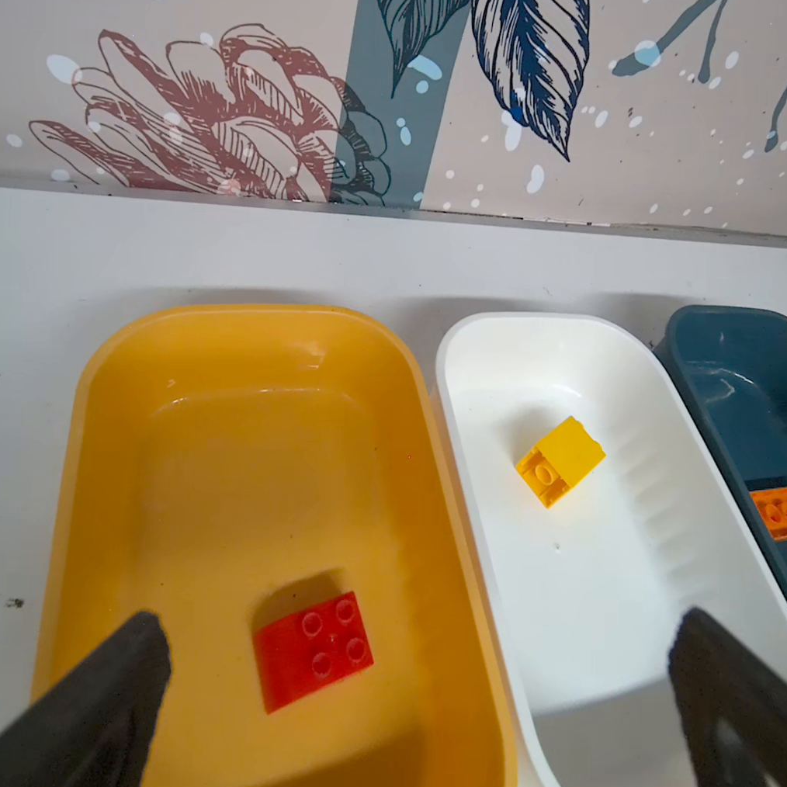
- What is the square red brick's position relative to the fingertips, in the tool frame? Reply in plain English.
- Estimate: 0.045 metres to the left, 0.136 metres down and 0.087 metres forward.
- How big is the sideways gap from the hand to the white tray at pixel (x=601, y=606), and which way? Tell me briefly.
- That's 0.109 metres to the right.
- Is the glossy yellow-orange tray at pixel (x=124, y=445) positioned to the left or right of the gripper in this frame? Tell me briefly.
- The answer is left.
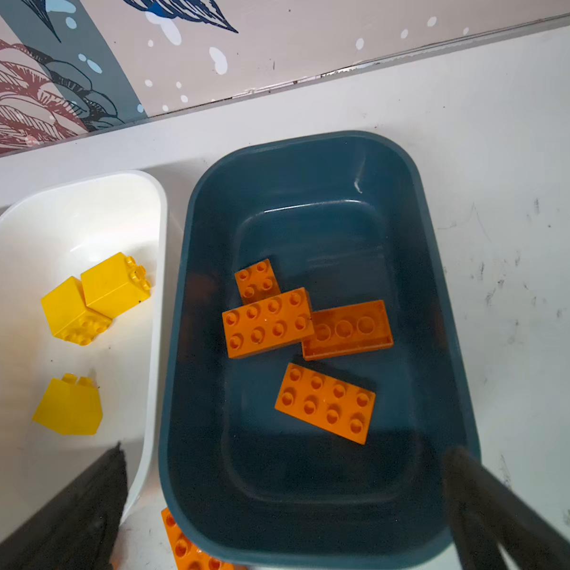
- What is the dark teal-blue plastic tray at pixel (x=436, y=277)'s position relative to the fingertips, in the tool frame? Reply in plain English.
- Estimate: 0.086 metres to the right, 0.008 metres up and 0.103 metres forward.
